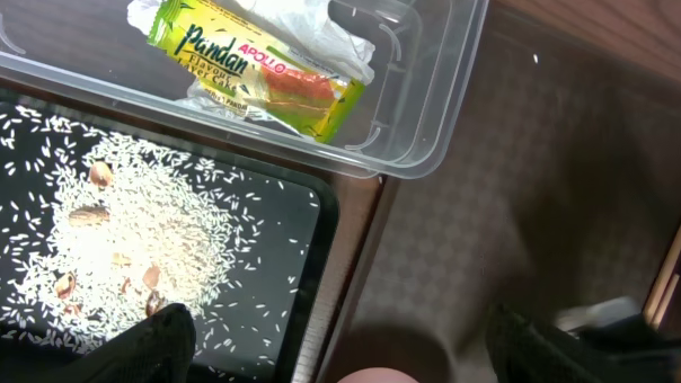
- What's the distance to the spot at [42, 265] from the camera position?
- about 10.4 inches
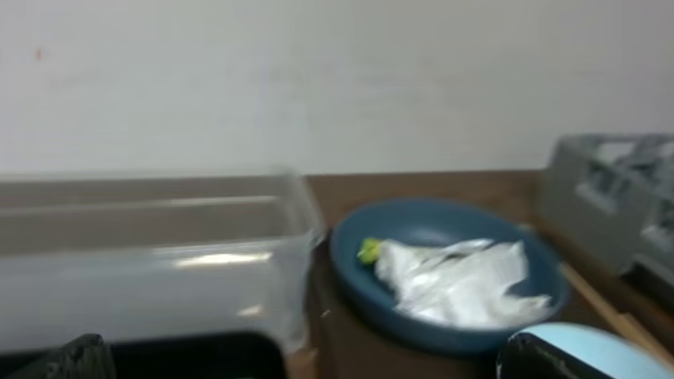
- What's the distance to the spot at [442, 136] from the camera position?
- about 26.5 inches
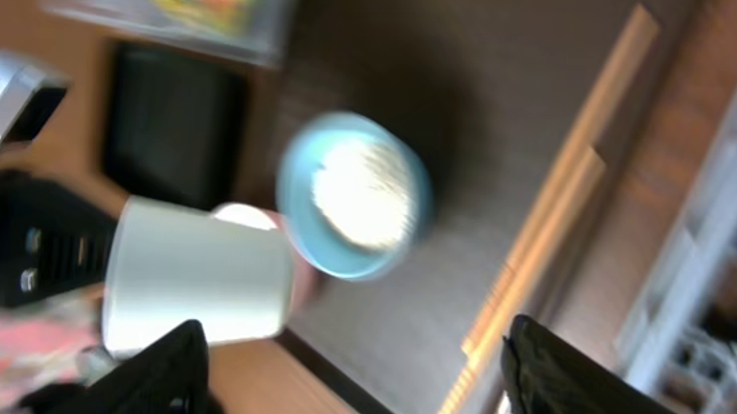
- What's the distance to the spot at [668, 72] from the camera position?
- about 9.4 inches
